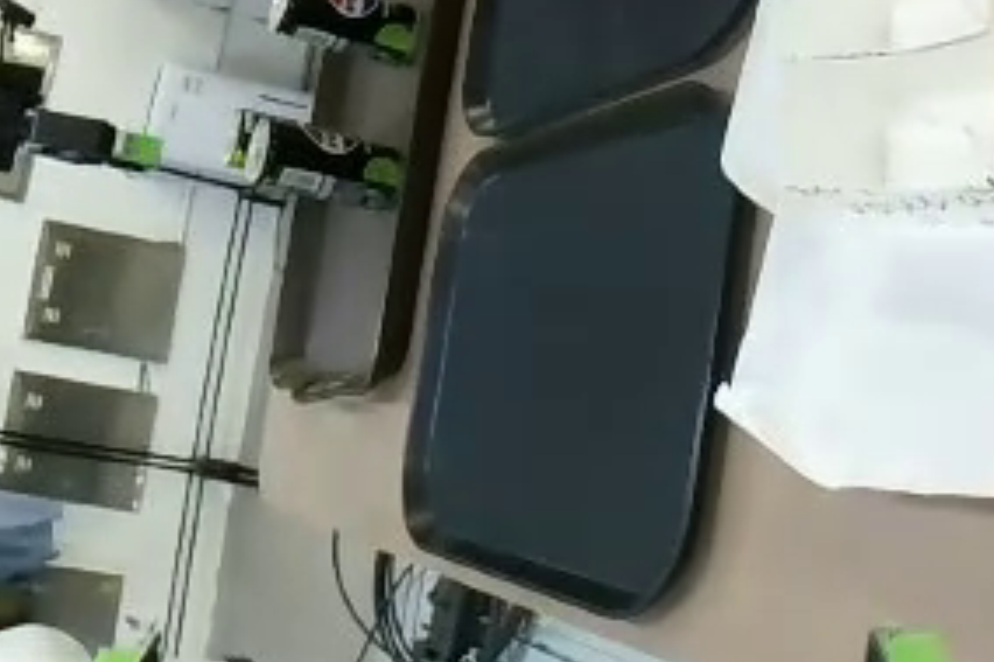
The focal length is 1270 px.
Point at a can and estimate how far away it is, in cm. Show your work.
Position in the image: (285, 155)
Endpoints: (240, 146), (400, 186)
Apparent size = √((400 - 240)² + (186 - 146)²) = 165 px
Actual size ≈ 12.8 cm
Distance = focal length · actual size / apparent size = 1270 · 12.8 / 165 = 98.5 cm
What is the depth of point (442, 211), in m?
0.908
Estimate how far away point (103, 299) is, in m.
4.172
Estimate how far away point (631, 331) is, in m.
0.647
